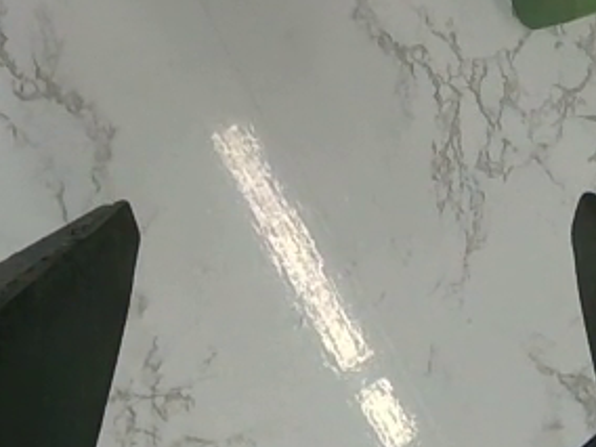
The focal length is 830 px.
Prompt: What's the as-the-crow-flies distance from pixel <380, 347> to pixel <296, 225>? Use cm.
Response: 6.3

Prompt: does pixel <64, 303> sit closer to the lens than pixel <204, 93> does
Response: Yes

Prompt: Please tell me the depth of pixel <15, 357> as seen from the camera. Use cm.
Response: 10.4

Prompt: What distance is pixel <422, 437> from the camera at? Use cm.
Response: 35.7

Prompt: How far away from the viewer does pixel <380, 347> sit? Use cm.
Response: 34.7

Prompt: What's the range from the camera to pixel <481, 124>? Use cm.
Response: 35.4

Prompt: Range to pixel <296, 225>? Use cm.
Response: 33.2

